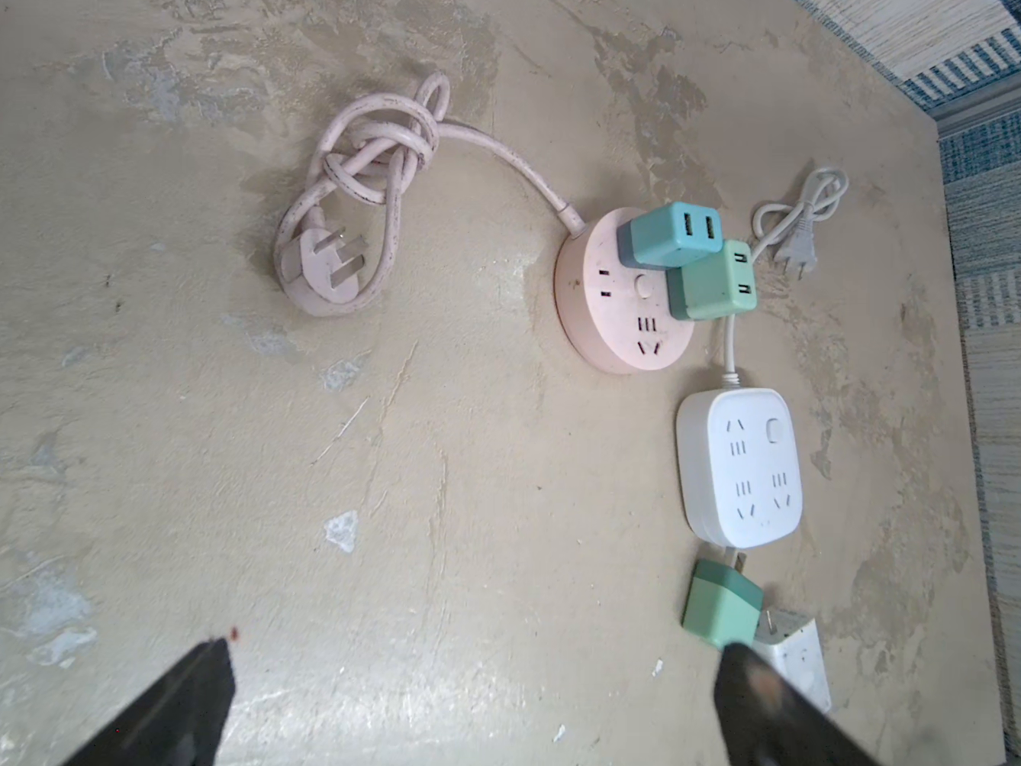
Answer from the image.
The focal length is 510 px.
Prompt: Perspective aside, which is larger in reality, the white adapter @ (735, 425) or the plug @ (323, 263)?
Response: white adapter

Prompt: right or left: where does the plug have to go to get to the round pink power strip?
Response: right

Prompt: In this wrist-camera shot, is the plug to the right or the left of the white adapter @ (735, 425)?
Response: left

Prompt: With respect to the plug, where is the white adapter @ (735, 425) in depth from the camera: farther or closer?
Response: farther

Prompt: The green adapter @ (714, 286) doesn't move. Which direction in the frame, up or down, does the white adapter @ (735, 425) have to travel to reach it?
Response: up

